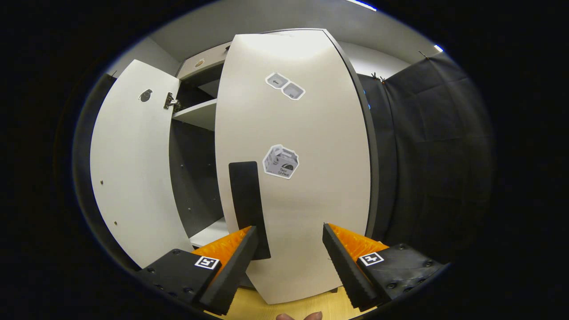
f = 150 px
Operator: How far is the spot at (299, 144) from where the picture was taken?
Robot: 223mm
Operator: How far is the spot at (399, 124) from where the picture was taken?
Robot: 754mm
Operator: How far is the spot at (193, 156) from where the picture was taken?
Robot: 414mm
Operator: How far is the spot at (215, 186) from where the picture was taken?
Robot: 553mm
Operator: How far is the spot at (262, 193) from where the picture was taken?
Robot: 222mm
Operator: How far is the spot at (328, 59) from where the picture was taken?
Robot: 224mm
